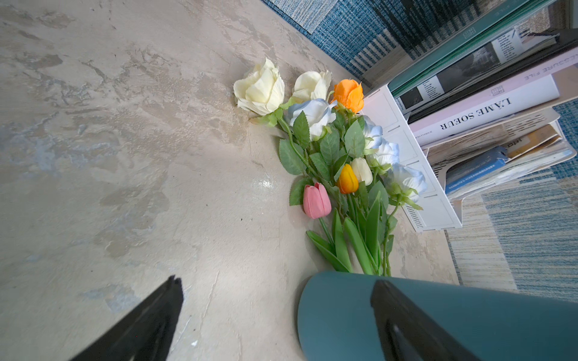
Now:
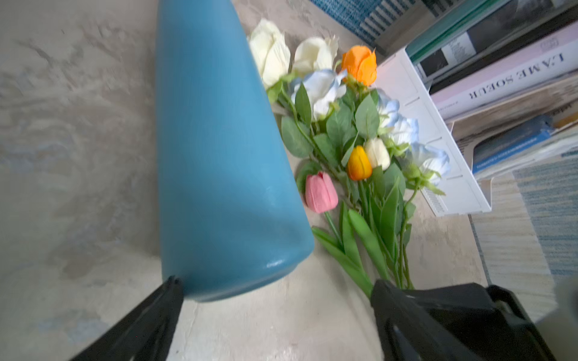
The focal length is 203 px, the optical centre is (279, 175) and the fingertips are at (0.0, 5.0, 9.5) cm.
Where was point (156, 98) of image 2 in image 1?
[183, 112]
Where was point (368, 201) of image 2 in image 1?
[356, 212]
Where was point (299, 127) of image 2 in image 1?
[295, 148]
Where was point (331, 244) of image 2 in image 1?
[324, 247]
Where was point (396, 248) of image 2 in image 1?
[379, 255]
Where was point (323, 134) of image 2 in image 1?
[317, 153]
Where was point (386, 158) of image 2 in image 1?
[369, 176]
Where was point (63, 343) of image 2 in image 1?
[104, 311]
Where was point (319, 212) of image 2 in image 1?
[314, 218]
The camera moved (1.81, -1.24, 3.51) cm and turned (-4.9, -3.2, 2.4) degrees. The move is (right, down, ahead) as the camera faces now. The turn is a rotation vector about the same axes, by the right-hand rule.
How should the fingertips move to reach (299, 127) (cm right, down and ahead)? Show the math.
In image 1: (295, 148)
Lens distortion: small
With the camera's turn undone = (295, 148) rotated by (4.9, 3.2, -2.4) degrees = (305, 129)
Disparity in x = 305 - 299 = 6 px, too small to triangulate
Depth ≈ 24.9 cm
Right of the camera ≈ 2.5 cm
Down from the camera ≈ -5.6 cm
Offset = (right, down, depth) - fingertips = (2.5, -5.6, 24.9) - (0.0, 5.0, 9.5) = (2.5, -10.6, 15.4) cm
Between the fingers? no
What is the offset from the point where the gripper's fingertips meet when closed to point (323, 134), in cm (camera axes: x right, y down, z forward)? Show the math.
In image 1: (317, 153)
Lens distortion: small
With the camera's turn undone = (317, 153) rotated by (4.9, 3.2, -2.4) degrees = (328, 133)
Disparity in x = 328 - 323 = 5 px, too small to triangulate
Depth ≈ 25.4 cm
Right of the camera ≈ 5.5 cm
Down from the camera ≈ -4.8 cm
Offset = (right, down, depth) - fingertips = (5.5, -4.8, 25.4) - (0.0, 5.0, 9.5) = (5.5, -9.8, 15.9) cm
Between the fingers? no
